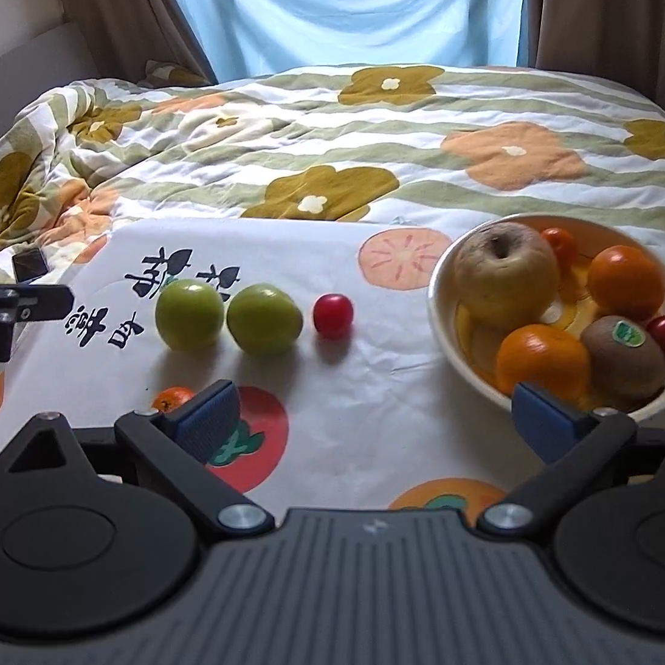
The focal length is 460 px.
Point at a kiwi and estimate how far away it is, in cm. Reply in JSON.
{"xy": [621, 361], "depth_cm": 24.6}
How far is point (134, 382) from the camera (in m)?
0.32
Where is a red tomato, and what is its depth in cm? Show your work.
Pixel: (334, 315)
Edge pixels: (333, 293), (333, 341)
Size in pixels = 341 − 293 = 48 px
Actual size ≈ 3.5 cm
Distance from the camera = focal length × actual size / size in pixels = 460 × 3.5 / 48 = 33.5 cm
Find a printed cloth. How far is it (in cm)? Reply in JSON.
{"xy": [369, 410], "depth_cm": 28.8}
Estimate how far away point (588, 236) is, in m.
0.35
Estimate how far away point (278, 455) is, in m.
0.27
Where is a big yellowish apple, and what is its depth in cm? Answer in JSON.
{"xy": [503, 279], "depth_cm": 27.8}
